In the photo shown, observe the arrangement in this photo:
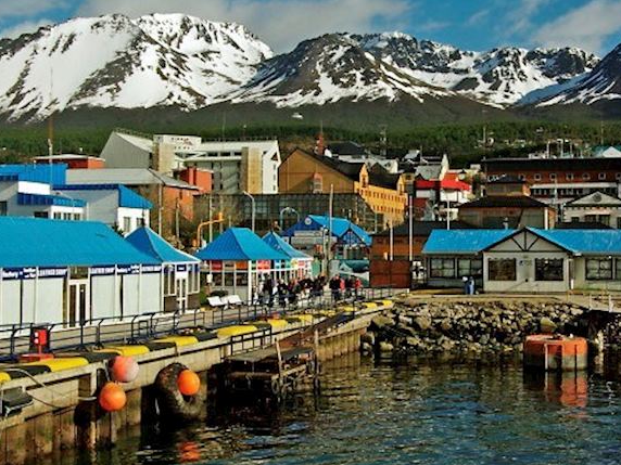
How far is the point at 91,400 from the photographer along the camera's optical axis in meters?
31.9

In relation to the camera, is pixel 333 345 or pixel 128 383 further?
pixel 333 345

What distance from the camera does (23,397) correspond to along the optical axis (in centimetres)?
2845

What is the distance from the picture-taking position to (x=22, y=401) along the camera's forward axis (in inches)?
1114

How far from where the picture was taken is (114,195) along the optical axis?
253 feet

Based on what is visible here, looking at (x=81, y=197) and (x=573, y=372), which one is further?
(x=81, y=197)

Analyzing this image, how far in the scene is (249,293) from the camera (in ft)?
215

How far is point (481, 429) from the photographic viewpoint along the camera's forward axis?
119 ft

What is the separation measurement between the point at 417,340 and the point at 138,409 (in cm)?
2716

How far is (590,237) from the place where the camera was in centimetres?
7135

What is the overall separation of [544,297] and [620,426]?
30.9 m

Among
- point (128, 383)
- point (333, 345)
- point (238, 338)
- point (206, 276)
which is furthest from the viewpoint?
point (206, 276)

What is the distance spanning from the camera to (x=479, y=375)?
163 ft

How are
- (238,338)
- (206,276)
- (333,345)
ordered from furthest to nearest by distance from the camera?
(206,276)
(333,345)
(238,338)

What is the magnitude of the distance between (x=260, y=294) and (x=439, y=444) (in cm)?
2914

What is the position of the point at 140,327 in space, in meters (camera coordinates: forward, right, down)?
(42.28, -6.58, 3.70)

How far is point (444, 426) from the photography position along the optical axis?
36991 millimetres

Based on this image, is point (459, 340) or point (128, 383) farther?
point (459, 340)

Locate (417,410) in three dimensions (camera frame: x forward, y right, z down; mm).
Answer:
(40240, 3989, 6636)

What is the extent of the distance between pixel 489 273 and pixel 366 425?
35272 millimetres

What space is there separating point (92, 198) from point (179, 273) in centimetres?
2501

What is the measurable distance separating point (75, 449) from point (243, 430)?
655cm

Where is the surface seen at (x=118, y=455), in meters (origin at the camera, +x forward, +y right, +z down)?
(31.68, -5.54, 6.47)
